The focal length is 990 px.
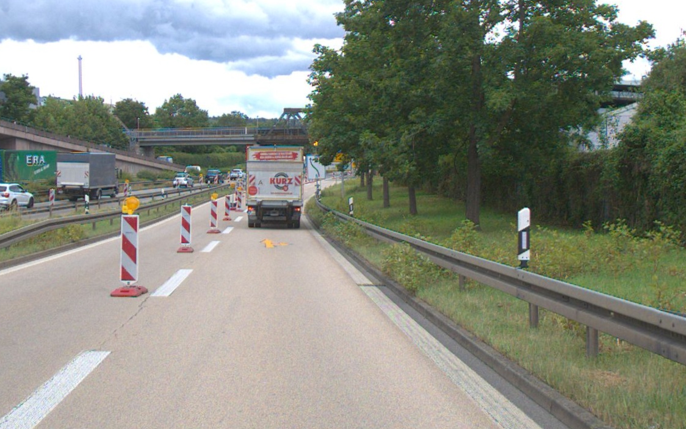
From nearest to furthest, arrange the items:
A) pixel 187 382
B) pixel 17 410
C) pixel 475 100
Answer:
pixel 17 410
pixel 187 382
pixel 475 100

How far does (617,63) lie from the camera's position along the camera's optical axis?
30.3 meters

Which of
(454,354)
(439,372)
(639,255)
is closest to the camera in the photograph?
(439,372)

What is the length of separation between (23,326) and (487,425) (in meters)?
7.09

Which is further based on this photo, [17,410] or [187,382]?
[187,382]

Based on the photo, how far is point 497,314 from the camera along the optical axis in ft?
38.9

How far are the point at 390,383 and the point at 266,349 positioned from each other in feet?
7.22

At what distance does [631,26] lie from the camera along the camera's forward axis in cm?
2821

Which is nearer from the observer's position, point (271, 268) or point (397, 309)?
point (397, 309)

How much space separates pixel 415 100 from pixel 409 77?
0.83m

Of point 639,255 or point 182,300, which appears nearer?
point 182,300

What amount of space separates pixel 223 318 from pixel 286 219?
98.2 feet

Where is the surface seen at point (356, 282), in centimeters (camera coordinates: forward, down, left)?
(1914, 125, -25)

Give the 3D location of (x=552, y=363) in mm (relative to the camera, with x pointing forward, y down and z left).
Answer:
(8404, 1192, -1758)

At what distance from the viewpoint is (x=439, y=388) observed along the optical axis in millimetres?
8496

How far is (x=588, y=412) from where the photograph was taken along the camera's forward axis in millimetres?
7021

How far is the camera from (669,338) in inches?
275

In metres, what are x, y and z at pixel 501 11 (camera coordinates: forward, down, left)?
(28.52, -5.57, -4.55)

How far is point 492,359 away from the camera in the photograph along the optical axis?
9.87m

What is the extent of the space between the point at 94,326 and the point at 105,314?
4.46 ft

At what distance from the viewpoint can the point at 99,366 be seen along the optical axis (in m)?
9.29

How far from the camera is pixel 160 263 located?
2319cm

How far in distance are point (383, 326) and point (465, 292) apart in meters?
2.17
